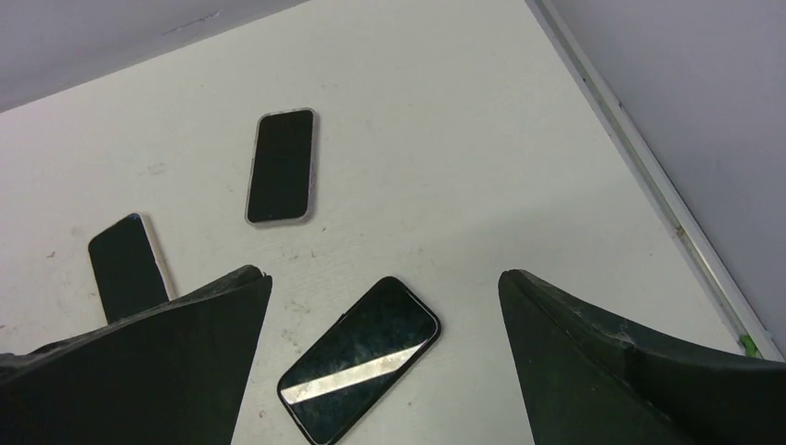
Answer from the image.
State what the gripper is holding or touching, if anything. nothing
How much approach distance remains between the fingertips and the metal rail at (x=648, y=176)? about 20.6 cm
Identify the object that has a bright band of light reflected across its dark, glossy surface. It looks like a black smartphone lying on the white surface.
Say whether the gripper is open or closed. open
